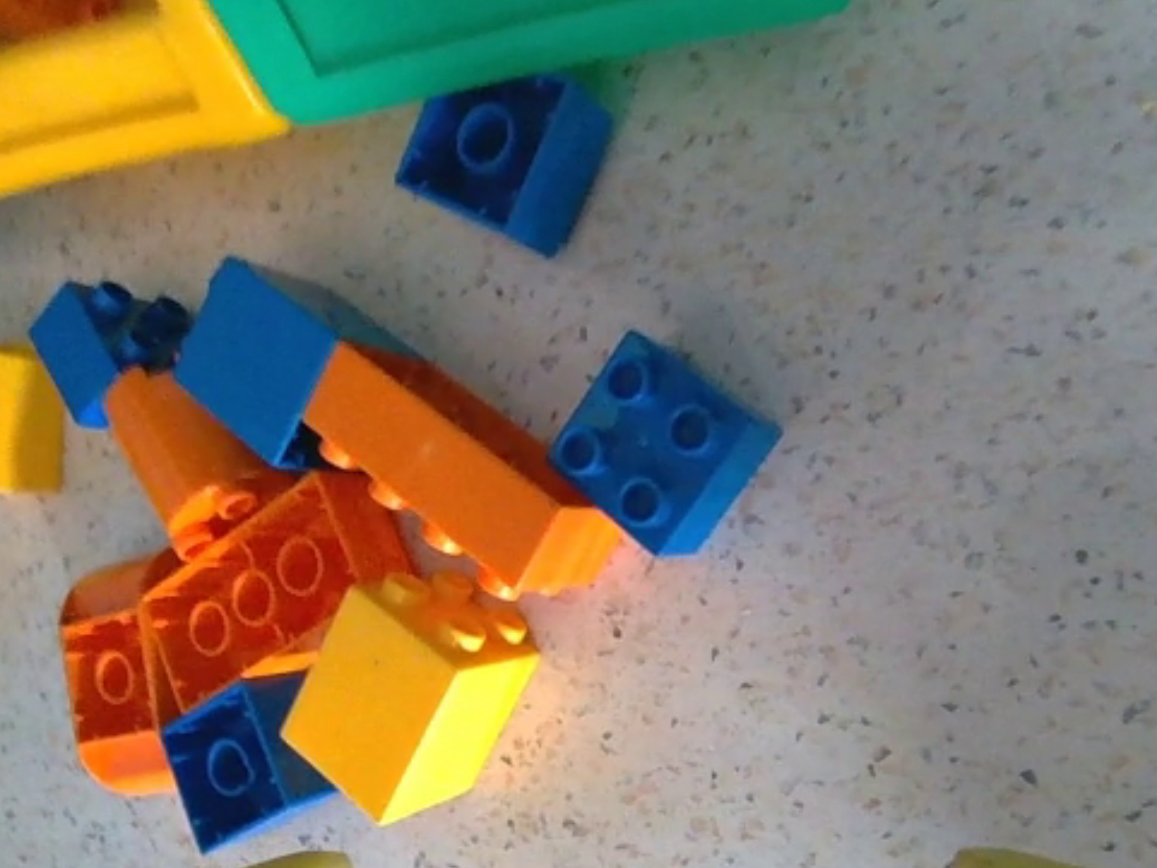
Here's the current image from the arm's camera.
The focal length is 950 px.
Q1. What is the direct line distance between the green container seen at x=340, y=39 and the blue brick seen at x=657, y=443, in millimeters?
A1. 100

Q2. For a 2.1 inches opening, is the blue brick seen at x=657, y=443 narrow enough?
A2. Yep

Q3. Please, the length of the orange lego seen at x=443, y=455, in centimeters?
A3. 6.9

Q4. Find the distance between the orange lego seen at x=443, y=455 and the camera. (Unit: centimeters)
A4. 18.1

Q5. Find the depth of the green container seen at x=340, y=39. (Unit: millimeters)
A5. 181

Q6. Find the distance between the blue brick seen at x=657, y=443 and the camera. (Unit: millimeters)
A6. 175

